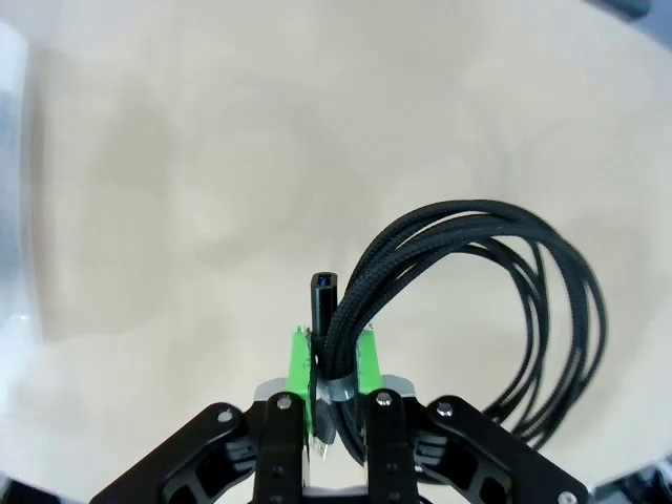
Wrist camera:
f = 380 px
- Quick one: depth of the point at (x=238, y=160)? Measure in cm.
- 25 centimeters.
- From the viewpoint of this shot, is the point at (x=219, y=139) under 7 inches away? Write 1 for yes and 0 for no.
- 0
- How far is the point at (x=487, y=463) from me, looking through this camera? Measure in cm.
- 8 centimeters.
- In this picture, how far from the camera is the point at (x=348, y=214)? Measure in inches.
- 11 inches.
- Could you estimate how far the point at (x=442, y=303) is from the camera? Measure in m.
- 0.30 meters.
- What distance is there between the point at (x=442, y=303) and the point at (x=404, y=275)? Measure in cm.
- 17 centimeters.
